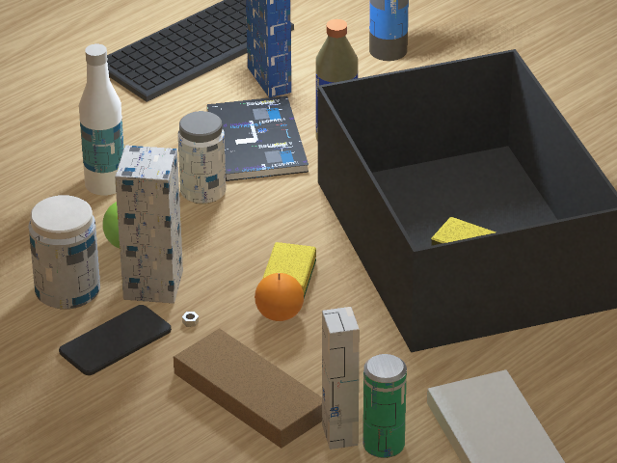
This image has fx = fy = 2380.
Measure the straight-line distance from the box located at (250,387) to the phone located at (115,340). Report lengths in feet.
0.7 feet
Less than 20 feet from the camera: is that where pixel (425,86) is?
yep
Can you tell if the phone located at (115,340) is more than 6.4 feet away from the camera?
yep
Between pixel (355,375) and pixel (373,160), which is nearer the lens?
pixel (355,375)
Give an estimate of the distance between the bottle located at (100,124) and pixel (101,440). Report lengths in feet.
1.8 feet
